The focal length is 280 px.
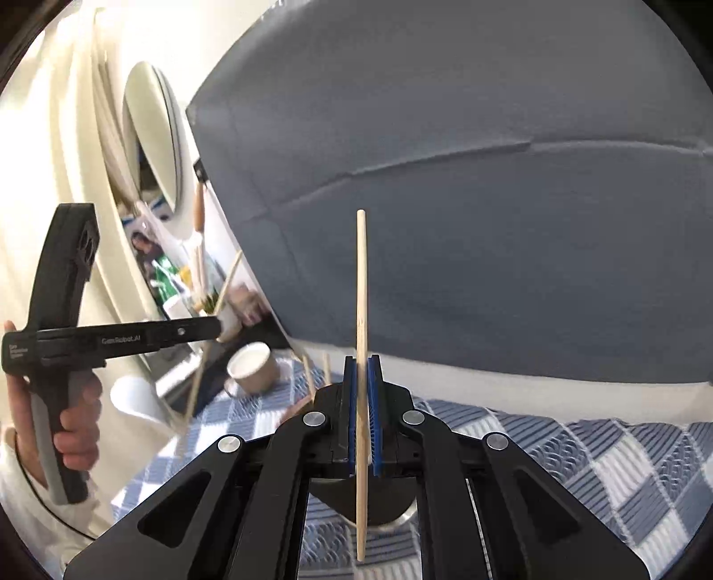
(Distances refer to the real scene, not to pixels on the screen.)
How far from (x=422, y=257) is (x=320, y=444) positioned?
28.6 centimetres

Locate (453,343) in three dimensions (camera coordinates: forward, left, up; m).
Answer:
(0.380, -0.143, -0.068)

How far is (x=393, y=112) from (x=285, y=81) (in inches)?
6.72

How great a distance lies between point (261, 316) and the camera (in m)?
0.661

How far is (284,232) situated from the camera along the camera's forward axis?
458mm

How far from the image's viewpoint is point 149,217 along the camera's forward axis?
91.1cm

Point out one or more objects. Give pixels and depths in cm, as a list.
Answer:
- black cup [392, 513]: 21.7 cm

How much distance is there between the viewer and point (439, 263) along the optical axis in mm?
317

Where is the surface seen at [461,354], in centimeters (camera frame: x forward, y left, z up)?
(38.3, -15.7, -8.5)

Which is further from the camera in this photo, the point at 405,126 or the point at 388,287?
the point at 388,287

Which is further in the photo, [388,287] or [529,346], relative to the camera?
[388,287]

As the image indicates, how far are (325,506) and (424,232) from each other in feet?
1.197

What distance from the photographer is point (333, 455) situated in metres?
0.070

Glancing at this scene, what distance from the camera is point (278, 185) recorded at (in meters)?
0.397

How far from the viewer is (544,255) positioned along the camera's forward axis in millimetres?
232

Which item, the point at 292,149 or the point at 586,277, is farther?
the point at 292,149

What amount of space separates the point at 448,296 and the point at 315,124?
0.280 m

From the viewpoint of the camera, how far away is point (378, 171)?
291mm
